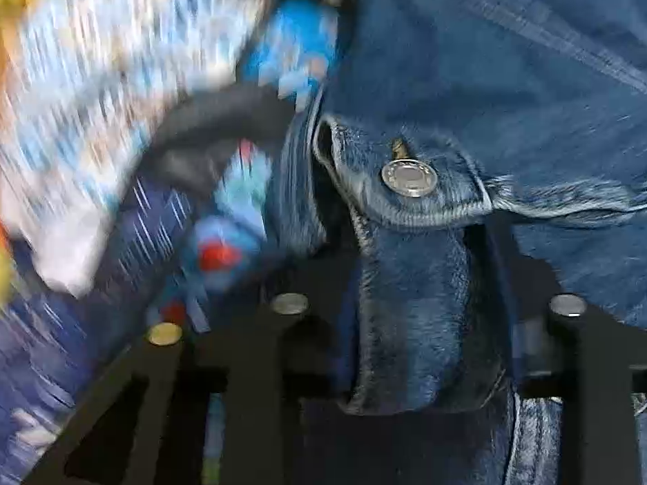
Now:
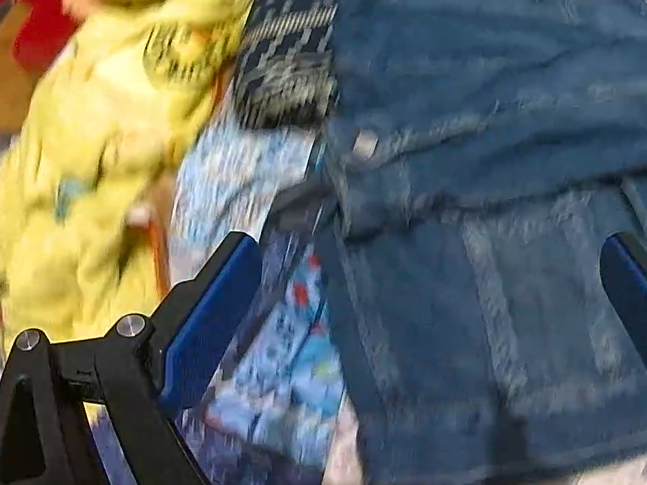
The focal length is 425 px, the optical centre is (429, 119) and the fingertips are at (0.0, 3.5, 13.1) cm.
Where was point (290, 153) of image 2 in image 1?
[210, 23]
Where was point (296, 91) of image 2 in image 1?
out of view
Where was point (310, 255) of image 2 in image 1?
[209, 239]
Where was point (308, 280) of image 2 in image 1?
[195, 286]
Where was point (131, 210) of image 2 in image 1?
out of view
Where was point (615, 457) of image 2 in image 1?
out of view
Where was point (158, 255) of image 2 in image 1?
out of view
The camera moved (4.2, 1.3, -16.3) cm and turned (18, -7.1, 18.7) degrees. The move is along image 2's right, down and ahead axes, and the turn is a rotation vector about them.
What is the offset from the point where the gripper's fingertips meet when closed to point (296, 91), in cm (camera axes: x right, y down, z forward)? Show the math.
Match in image 1: out of view, so can't triangulate
Depth ≈ 34.7 cm
Right of the camera ≈ -11.3 cm
Down from the camera ≈ -2.4 cm
Offset = (right, down, depth) − fingertips = (-11.3, -2.4, 34.7) − (0.0, 3.5, 13.1) = (-11.3, -5.9, 21.6) cm
Would the fingertips close on that exact spot? no
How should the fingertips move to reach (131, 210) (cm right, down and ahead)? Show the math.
Match in image 1: out of view, so can't triangulate
Depth ≈ 26.4 cm
Right of the camera ≈ -23.1 cm
Down from the camera ≈ 7.0 cm
Offset = (right, down, depth) − fingertips = (-23.1, 7.0, 26.4) − (0.0, 3.5, 13.1) = (-23.1, 3.5, 13.3) cm
Would the fingertips close on that exact spot? no
